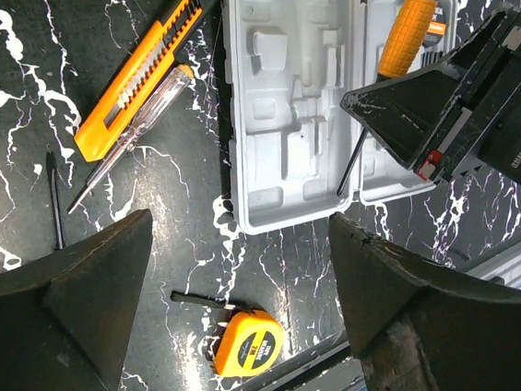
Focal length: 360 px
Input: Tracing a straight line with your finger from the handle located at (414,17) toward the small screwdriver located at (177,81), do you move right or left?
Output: left
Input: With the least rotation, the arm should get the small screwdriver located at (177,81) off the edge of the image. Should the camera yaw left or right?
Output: right
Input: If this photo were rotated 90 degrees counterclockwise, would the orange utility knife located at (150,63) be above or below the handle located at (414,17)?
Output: below
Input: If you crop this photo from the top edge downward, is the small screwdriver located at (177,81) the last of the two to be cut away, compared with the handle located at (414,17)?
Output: yes
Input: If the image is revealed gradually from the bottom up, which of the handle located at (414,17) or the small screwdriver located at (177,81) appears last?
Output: the handle
